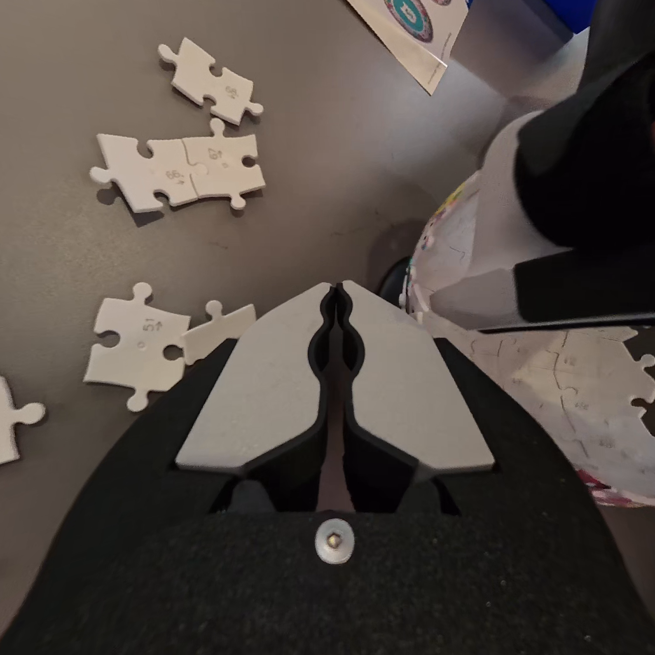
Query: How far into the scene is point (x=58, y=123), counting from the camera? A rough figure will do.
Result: The depth is 0.11 m.
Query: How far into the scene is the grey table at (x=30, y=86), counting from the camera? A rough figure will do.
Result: The depth is 0.11 m.
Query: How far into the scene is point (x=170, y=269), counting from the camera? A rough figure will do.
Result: The depth is 0.12 m.
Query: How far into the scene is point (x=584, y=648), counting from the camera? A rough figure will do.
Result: The depth is 0.04 m.
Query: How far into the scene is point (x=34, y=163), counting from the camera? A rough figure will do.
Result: The depth is 0.11 m.
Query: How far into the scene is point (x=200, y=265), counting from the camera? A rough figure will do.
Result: The depth is 0.13 m.
